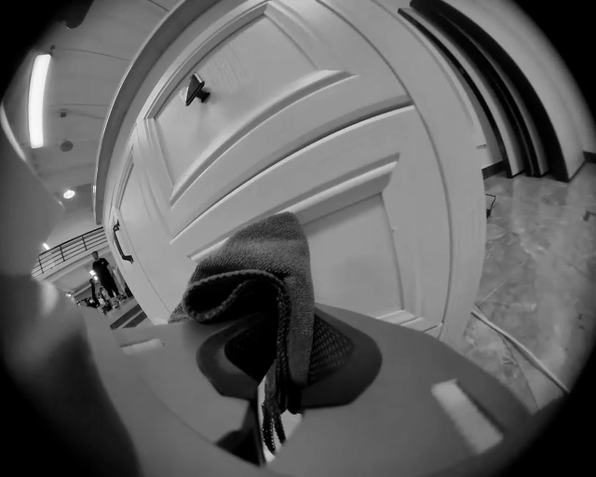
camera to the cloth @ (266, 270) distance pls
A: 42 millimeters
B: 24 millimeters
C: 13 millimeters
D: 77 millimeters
D
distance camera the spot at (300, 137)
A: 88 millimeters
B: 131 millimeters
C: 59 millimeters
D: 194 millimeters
A
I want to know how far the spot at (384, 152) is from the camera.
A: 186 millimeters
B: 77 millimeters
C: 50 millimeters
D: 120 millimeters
B
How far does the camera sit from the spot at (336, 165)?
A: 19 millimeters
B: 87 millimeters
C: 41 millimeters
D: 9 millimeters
B
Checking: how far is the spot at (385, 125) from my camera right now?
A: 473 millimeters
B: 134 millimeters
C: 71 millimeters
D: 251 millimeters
C
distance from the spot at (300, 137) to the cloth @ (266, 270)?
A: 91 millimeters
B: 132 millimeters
A
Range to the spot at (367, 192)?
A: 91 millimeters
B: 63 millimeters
A
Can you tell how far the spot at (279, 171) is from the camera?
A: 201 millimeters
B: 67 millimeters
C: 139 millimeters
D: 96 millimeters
D
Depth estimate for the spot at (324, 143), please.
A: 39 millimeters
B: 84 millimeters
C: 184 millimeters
B
